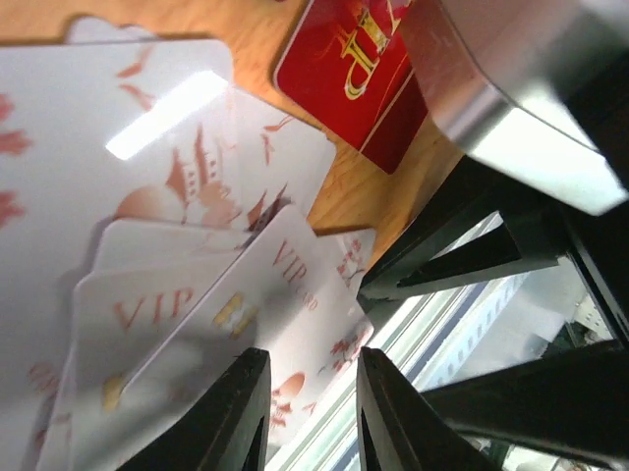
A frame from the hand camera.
Input: Looking through the gripper camera, what's the vertical distance between the gripper's aim line and the white VIP card @ (77, 171)? In cm, please. Return JSON. Positive means down.
Output: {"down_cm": -5.6}
Input: Checking alignment with the white VIP card @ (77, 171): does the arm go left or right? Return JSON.
Output: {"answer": "left"}
Input: How far the fingers are from the red card @ (344, 68)? In cm, please. Return JSON.
Output: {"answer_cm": 7.1}
